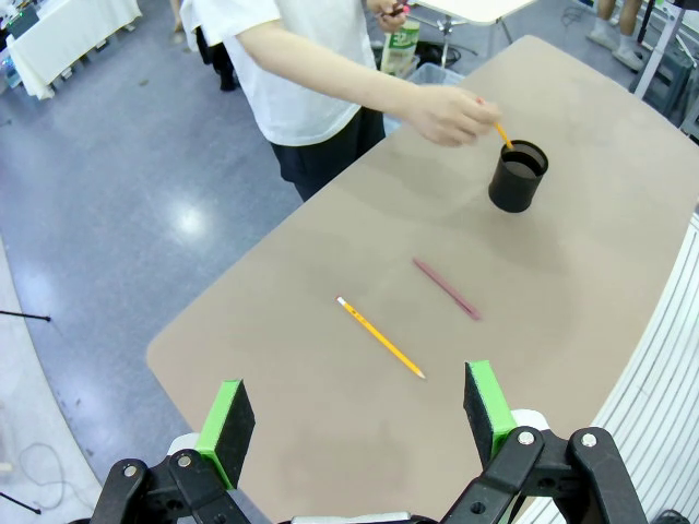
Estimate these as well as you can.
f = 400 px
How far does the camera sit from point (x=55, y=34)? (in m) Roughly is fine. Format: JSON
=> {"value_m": 2.26}
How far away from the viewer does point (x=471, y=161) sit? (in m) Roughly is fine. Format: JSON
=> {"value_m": 0.71}
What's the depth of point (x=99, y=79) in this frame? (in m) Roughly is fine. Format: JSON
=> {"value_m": 2.62}
